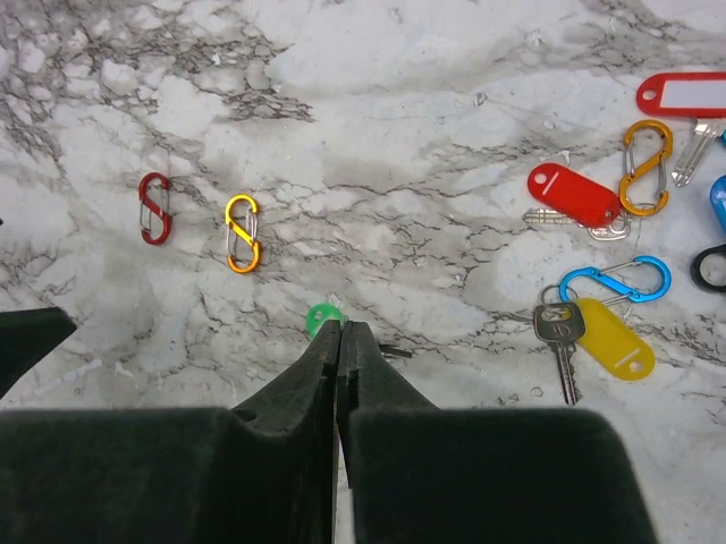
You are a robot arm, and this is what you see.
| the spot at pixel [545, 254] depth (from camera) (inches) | 9.3 |
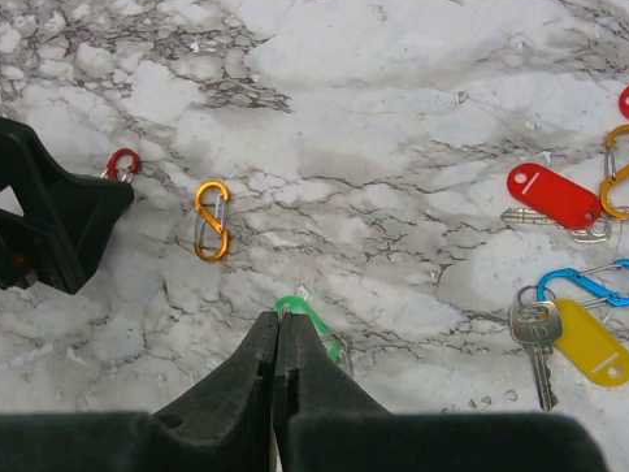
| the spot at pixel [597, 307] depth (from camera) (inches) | 9.9 |
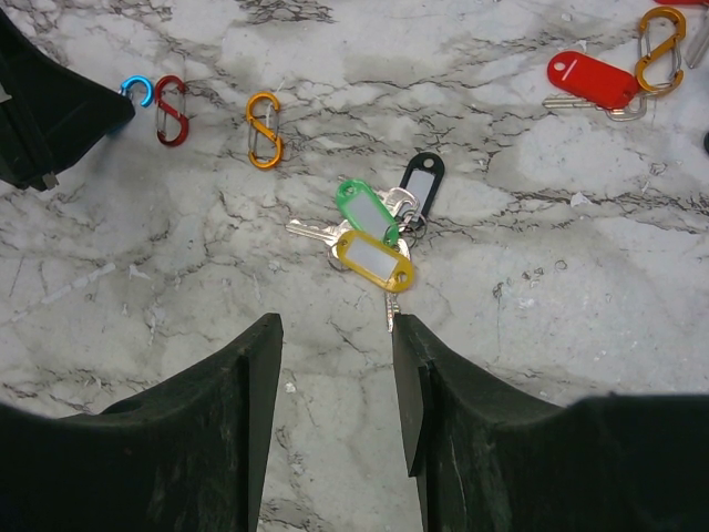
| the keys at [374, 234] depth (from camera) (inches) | 9.9 |
